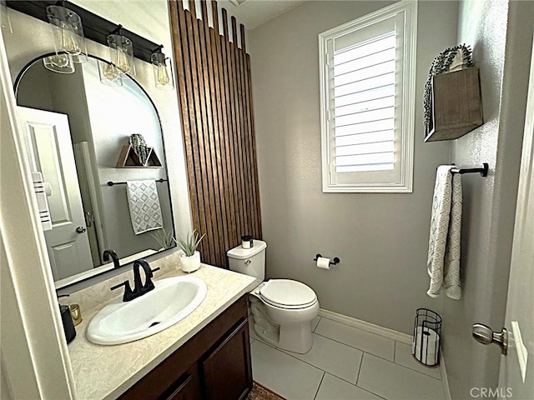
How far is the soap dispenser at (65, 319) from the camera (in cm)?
86.5
